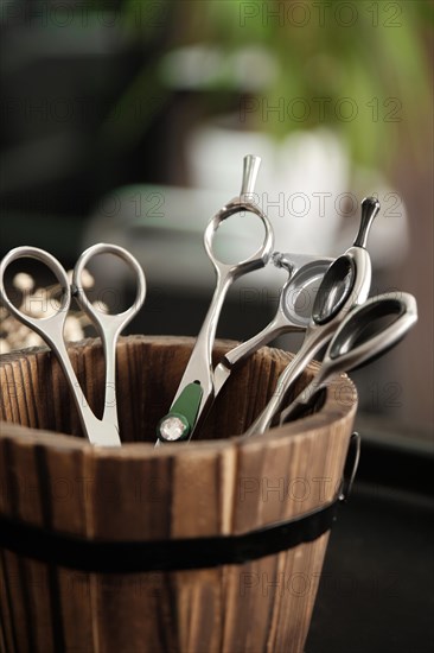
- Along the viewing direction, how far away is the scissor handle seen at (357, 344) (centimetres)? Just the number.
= 49.1
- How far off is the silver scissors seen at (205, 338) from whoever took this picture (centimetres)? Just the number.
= 52.1
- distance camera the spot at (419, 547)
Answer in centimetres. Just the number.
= 61.5
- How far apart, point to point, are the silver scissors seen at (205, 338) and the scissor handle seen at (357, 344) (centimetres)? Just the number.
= 6.2
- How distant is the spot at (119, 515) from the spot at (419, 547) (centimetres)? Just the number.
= 22.6
